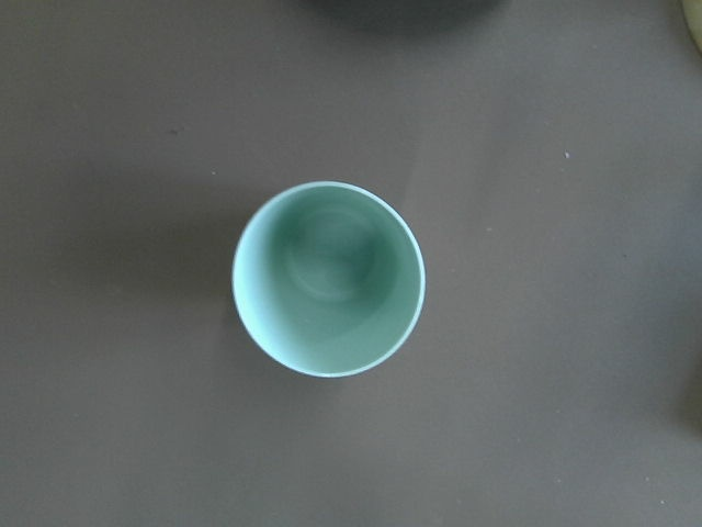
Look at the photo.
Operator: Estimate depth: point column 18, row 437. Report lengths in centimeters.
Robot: roughly 29.6cm
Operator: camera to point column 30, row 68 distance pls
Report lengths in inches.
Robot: roughly 10.4in
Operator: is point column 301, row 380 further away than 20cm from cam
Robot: yes
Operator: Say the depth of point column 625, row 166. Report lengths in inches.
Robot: roughly 10.8in
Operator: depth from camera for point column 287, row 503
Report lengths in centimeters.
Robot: roughly 30.5cm
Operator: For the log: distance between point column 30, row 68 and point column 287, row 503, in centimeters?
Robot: roughly 28.1cm
